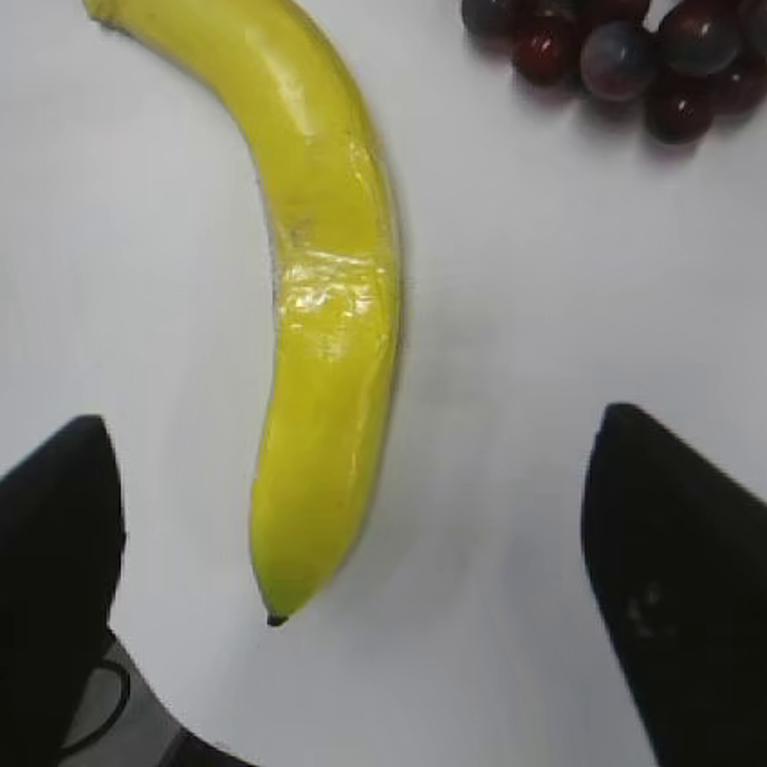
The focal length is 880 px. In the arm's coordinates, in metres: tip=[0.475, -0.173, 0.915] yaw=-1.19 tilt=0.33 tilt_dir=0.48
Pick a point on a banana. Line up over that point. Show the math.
Banana: pixel (316, 262)
Going straight down, the gripper lands at: (361, 364)
Error right in the picture ≈ -0.012 m
Error up in the picture ≈ 0.025 m
Picture right, in the arm's axes = (cos(yaw), sin(yaw)) = (cos(-1.19), sin(-1.19)) = (0.372, -0.928)
Picture up, in the arm's axes = (-sin(yaw), cos(yaw)) = (0.928, 0.372)
Move = error right · picture right + error up · picture up = -0.012 · (0.372, -0.928) + 0.025 · (0.928, 0.372) = (0.019, 0.020) m
Goal = tip + move = (0.475, -0.173) + (0.019, 0.020) = (0.494, -0.153) m
Length of the move = √(0.019² + 0.020²) = 0.028 m
Lined up to begin with (within 0.02 m)? 0.028 ≥ 0.02, so no
